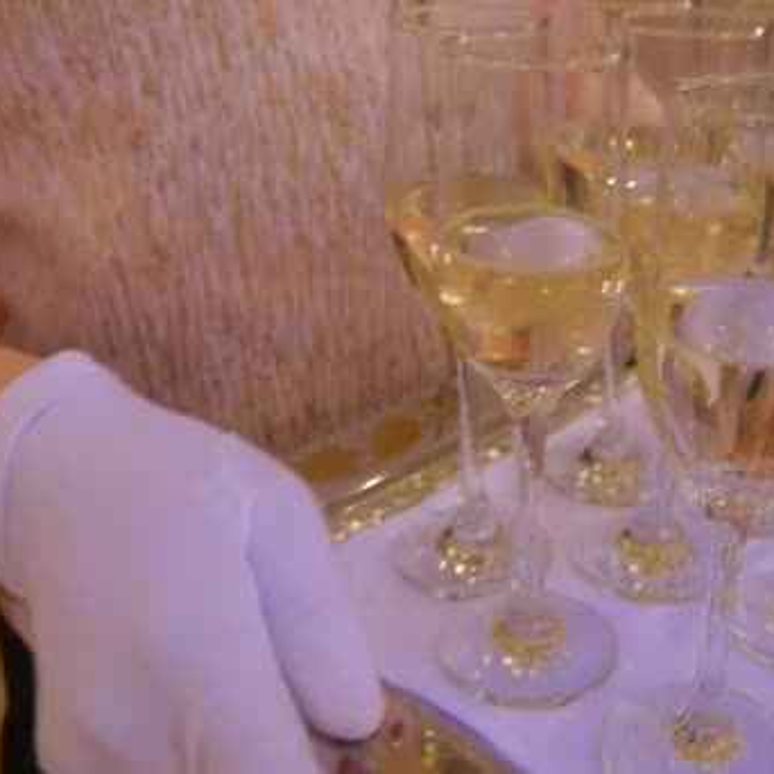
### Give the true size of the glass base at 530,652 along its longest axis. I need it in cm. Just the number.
5.5

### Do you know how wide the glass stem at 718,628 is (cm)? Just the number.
0.8

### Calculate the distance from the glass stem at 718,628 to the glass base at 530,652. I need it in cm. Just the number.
6.5

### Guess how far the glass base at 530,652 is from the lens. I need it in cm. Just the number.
58.0

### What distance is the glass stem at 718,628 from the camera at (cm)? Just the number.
54.9

